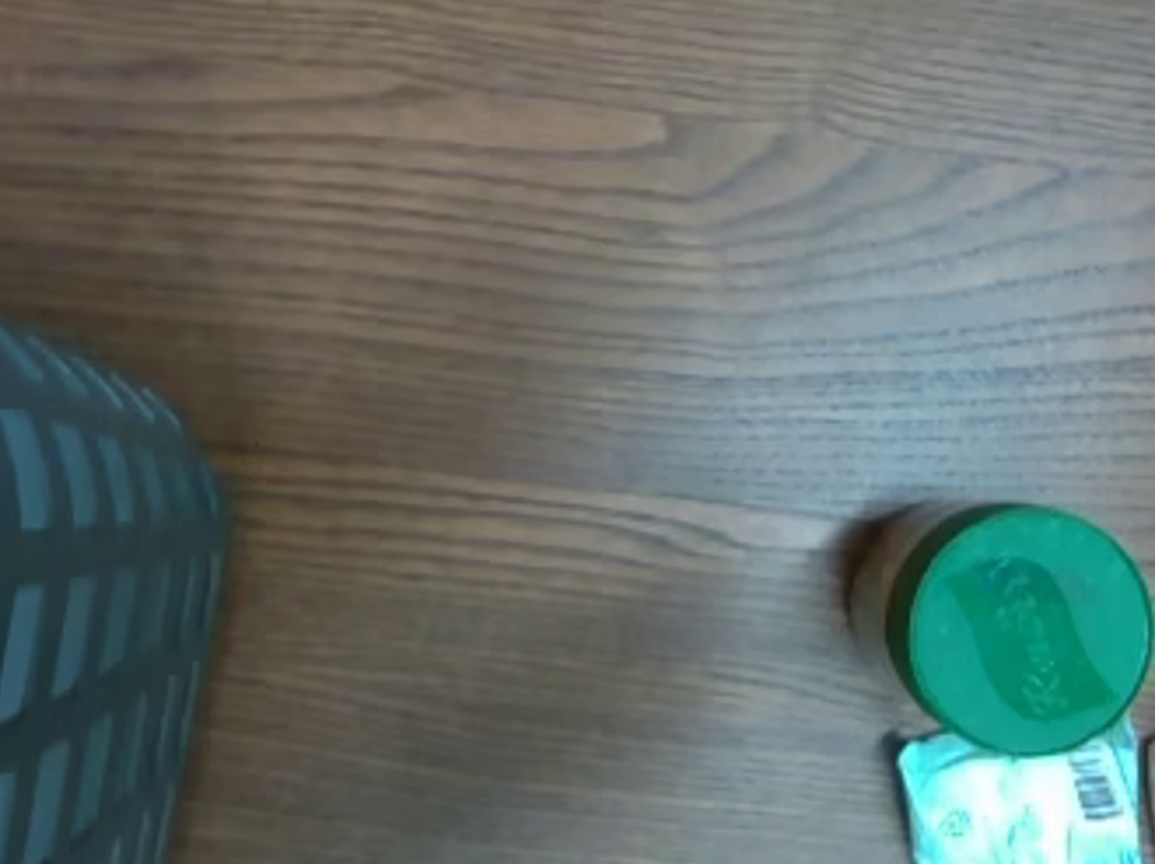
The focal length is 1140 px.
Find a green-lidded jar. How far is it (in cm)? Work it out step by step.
Pixel: (1006, 617)
Edges: (1002, 505), (1002, 750)
Size in the image = 750 - 505 = 245 px
True size ≈ 6.3 cm
Distance from the camera = focal length * true size / size in the image = 1140 * 6.3 / 245 = 29.3 cm
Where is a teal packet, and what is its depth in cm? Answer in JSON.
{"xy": [1020, 820], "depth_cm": 35.7}
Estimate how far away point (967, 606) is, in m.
0.293
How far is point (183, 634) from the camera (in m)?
0.315
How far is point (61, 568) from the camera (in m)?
0.213
